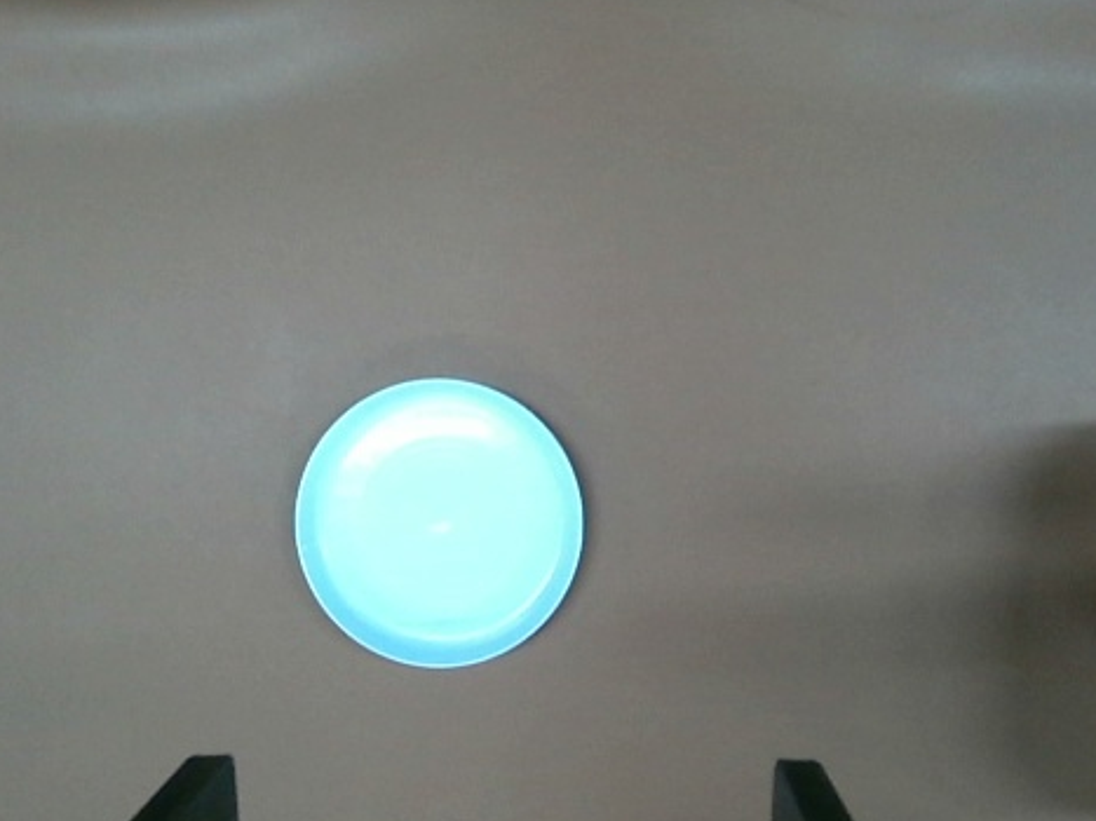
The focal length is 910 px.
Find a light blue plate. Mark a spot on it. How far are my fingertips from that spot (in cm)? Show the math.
Where the fingertips would meet: at (504, 811), depth ≈ 16.4 cm
Light blue plate: at (442, 517), depth ≈ 59.4 cm
Forward = object depth − fingertip depth = 59.4 − 16.4 = 43.0 cm
Right of the fingertips ≈ -6.7 cm
Down from the fingertips ≈ -3.0 cm
Total distance = √(forward² + right² + down²) = √(43.0² + (-6.7)² + (-3.0)²) = 43.6 cm
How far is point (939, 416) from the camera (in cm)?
58.7
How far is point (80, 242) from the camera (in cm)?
60.7
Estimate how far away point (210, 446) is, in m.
0.606
